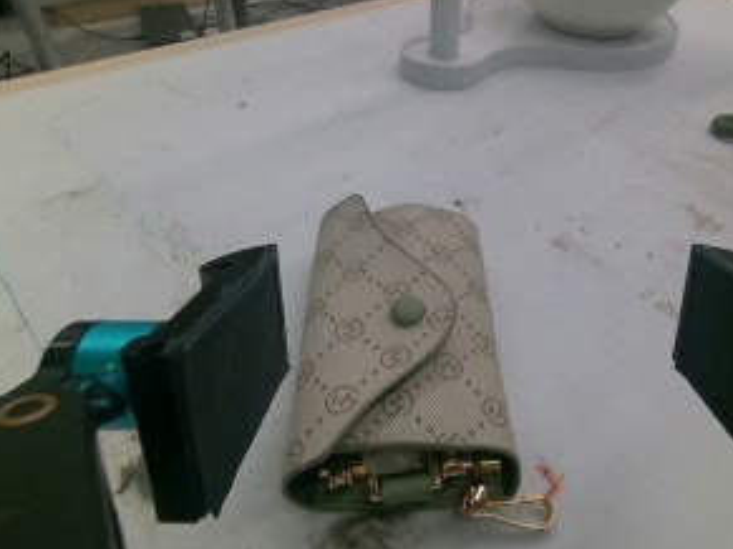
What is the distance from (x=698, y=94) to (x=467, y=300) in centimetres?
29.2

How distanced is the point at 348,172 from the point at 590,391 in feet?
0.527

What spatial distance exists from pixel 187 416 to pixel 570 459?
12.4 cm

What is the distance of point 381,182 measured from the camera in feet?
0.886

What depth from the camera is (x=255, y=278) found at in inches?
3.78

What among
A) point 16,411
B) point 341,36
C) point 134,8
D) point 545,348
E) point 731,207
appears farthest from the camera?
point 134,8

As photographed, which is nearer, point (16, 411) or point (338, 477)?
point (16, 411)

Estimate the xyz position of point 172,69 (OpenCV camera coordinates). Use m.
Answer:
(-0.126, -0.135, 0.375)

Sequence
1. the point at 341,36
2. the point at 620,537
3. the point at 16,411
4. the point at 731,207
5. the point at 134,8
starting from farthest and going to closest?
1. the point at 134,8
2. the point at 341,36
3. the point at 731,207
4. the point at 620,537
5. the point at 16,411

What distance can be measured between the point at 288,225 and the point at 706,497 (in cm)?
18.6

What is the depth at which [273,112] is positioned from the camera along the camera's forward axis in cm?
32.7

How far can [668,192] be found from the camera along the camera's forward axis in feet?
0.851

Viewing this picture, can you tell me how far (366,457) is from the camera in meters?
0.145

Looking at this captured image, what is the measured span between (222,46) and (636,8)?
289 mm

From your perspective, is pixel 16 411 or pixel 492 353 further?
pixel 492 353

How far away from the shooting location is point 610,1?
345 millimetres

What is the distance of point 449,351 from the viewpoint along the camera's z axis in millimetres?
157

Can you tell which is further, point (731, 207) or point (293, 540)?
point (731, 207)

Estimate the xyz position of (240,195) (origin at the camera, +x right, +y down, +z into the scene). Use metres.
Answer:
(-0.058, -0.037, 0.265)

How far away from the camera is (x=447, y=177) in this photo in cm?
27.3

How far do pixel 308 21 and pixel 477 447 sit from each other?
1.327 feet

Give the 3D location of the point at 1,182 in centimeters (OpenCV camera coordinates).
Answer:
(-16.9, -4.3, 27.7)

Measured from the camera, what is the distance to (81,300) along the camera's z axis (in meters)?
0.215
